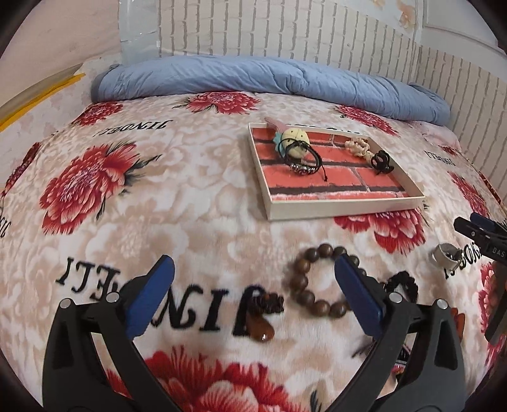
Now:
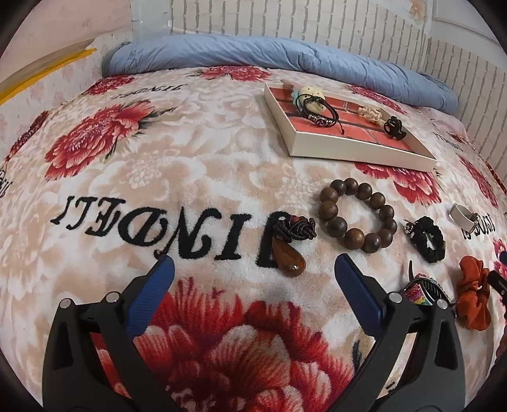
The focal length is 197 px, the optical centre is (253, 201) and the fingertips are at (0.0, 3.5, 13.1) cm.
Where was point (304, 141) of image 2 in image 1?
[281, 208]
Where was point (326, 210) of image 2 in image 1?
[297, 283]
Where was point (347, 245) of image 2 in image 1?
[314, 313]
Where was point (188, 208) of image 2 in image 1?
[174, 284]
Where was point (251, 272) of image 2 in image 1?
[228, 341]
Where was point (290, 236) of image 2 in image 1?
[261, 311]
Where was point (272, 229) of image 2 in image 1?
[246, 304]
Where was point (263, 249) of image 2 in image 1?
[238, 321]
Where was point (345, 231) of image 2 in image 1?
[312, 303]
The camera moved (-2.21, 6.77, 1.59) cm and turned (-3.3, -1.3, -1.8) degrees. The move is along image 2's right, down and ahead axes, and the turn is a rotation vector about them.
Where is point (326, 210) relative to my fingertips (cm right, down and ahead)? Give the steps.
In image 1: (297, 283)
Lens distortion: too large to triangulate
Depth by eye: about 17.5 cm
Right of the camera: about 6.9 cm
Down from the camera: about 0.8 cm
Offset = (right, down, depth) - fingertips = (6.9, 0.8, 17.5) - (0.0, 3.5, 13.1) = (6.9, -2.7, 4.4) cm
Between the fingers? no
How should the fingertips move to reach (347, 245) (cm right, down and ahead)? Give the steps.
In image 1: (314, 313)
Lens distortion: too large to triangulate
Depth by eye: about 15.7 cm
Right of the camera: about 8.4 cm
Down from the camera: about 3.9 cm
Offset = (right, down, depth) - fingertips = (8.4, 3.9, 15.7) - (0.0, 3.5, 13.1) = (8.4, 0.4, 2.6) cm
Between the fingers? no
